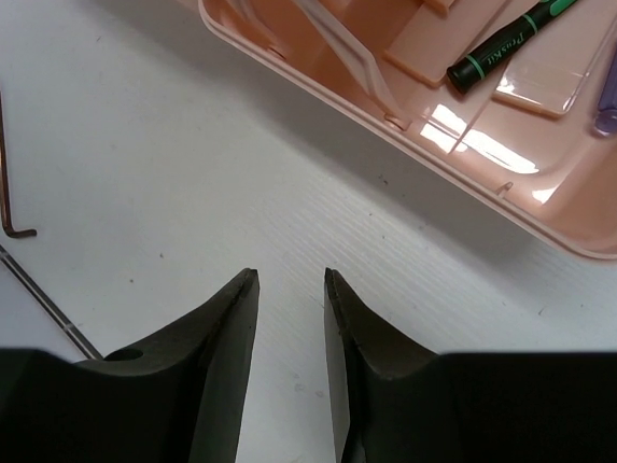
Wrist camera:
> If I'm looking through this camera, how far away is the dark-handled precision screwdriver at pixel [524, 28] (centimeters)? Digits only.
23.2
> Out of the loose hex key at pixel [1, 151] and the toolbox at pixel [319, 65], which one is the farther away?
loose hex key
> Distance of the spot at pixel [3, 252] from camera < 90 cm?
Yes
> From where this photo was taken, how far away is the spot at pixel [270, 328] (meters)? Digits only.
0.296
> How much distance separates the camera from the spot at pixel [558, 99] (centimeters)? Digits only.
23.8
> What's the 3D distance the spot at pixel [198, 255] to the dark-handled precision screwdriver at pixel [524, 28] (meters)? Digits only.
0.254
